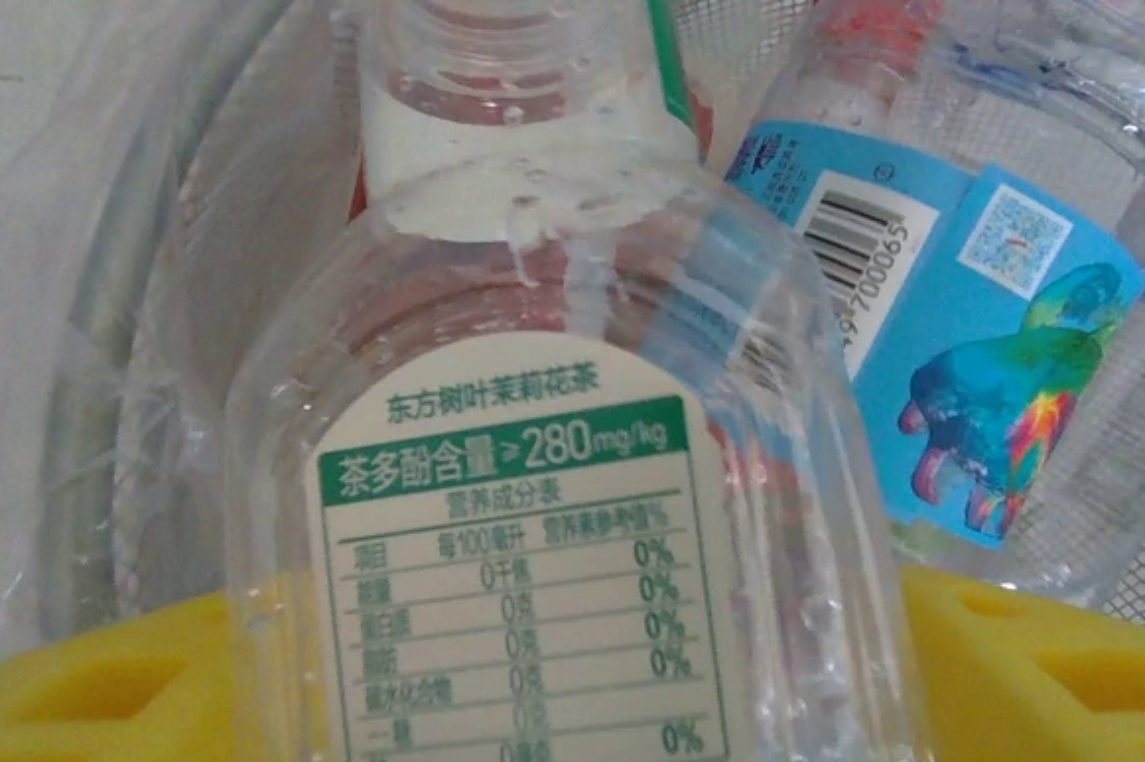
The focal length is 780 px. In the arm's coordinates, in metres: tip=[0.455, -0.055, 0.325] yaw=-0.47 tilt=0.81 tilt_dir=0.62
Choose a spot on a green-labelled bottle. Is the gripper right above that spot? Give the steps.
Green-labelled bottle: pixel (554, 510)
Where the gripper would land: (526, 587)
Error right in the picture ≈ -0.021 m (measured in the arm's xy plane; from this camera angle, the point appears right of the landing spot)
Error up in the picture ≈ 0.012 m
Picture right, in the arm's axes = (cos(yaw), sin(yaw)) = (cos(-0.47), sin(-0.47)) = (0.892, -0.453)
Picture up, in the arm's axes = (-sin(yaw), cos(yaw)) = (0.453, 0.892)
Move = error right * picture right + error up * picture up = -0.021 * (0.892, -0.453) + 0.012 * (0.453, 0.892) = (-0.013, 0.020) m
New position = tip + move = (0.455, -0.055) + (-0.013, 0.020) = (0.442, -0.035) m
Distance to move = sqrt((-0.013)^2 + 0.020^2) = 0.024 m
Lined up (within 0.02 m)? 0.024 >= 0.02, so no
